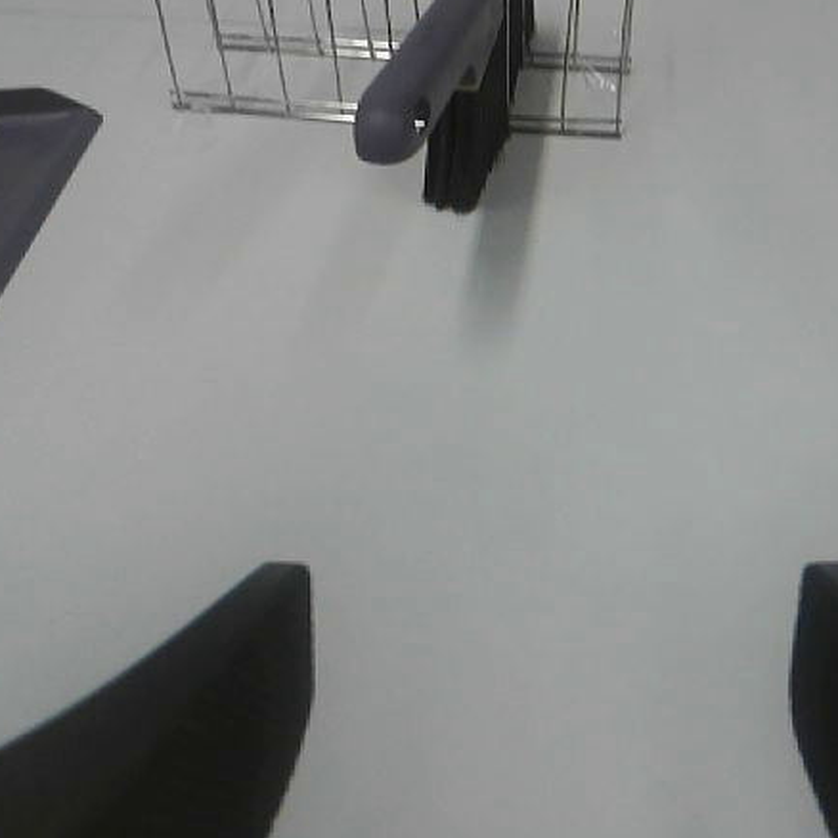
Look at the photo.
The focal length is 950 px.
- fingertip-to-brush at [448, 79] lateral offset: left 0.04 meters
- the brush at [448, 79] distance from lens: 0.45 meters
